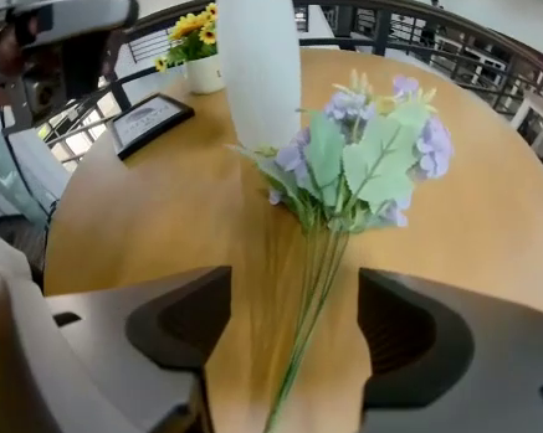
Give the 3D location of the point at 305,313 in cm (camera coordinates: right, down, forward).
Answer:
(2.5, 7.8, 14.5)

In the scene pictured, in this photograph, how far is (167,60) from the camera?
283 millimetres

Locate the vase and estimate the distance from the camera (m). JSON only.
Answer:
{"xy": [259, 26], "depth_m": 0.109}

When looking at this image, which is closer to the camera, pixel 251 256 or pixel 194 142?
pixel 251 256

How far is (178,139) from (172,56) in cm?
21.0

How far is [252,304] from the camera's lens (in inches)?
6.12

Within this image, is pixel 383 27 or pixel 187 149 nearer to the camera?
pixel 187 149

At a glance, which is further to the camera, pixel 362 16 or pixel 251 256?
pixel 362 16

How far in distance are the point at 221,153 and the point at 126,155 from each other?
0.189 metres

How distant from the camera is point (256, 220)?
0.192 metres

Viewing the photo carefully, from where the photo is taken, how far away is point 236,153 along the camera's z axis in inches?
9.60

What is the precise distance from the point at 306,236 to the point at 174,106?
35.8cm

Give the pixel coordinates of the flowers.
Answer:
(364, 155)

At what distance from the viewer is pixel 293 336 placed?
13.9 cm

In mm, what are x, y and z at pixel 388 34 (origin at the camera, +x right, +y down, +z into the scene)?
(513, -791, 489)

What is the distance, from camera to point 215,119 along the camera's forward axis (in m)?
0.295

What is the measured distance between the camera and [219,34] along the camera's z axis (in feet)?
0.414

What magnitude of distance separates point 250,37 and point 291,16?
1.76 inches

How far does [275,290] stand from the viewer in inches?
6.23

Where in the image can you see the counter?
[490,225]
